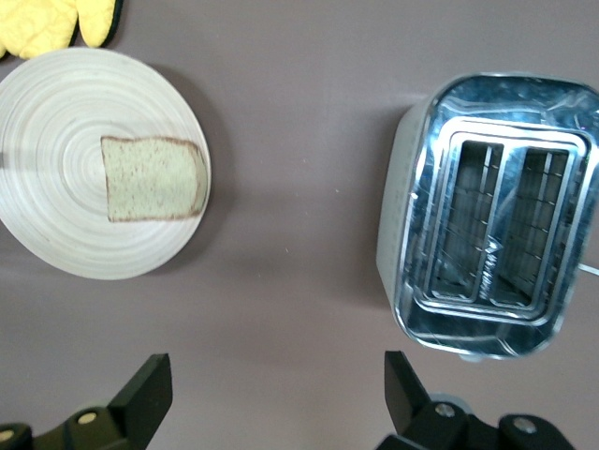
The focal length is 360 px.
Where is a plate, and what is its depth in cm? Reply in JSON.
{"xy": [67, 97], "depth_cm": 49.1}
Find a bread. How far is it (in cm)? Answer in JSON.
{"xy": [156, 178], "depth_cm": 47.8}
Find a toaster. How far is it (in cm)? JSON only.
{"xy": [489, 197], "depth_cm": 31.3}
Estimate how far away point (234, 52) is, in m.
0.47
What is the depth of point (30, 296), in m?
0.57
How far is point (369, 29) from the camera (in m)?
0.45
